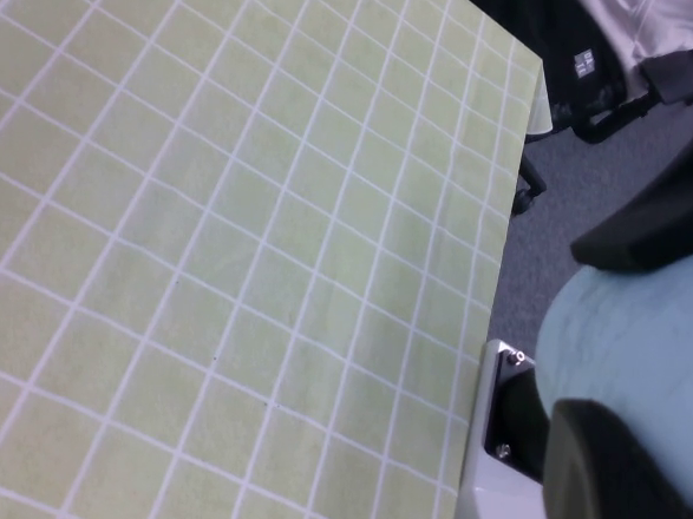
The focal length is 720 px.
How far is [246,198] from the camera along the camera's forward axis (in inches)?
19.03

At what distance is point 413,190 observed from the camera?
57.0 cm

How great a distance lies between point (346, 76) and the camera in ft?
1.908

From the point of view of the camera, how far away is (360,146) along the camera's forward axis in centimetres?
55.8

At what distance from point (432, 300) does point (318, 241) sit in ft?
0.330

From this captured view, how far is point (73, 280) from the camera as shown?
0.403 metres

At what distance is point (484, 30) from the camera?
27.97 inches

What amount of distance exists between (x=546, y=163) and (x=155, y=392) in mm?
1987

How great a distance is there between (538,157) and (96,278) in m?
1.967

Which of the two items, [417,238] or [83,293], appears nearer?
[83,293]

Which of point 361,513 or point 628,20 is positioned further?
point 628,20

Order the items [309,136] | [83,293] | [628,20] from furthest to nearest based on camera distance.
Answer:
1. [628,20]
2. [309,136]
3. [83,293]

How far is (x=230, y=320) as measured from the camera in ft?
1.448

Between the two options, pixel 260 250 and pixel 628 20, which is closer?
pixel 260 250

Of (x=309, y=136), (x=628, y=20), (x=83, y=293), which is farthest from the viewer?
(x=628, y=20)

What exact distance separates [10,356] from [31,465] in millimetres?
57

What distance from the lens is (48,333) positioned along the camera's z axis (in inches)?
15.14

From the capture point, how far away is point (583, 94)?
112.9 cm

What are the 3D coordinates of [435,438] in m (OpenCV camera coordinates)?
(0.060, 0.121, 0.486)

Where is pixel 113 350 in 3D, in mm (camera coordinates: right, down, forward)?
(-129, 51, 398)

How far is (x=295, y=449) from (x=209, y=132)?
8.62 inches

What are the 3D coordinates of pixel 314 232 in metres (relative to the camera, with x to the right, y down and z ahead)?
(-0.022, -0.019, 0.501)

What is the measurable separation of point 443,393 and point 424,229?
0.130 m
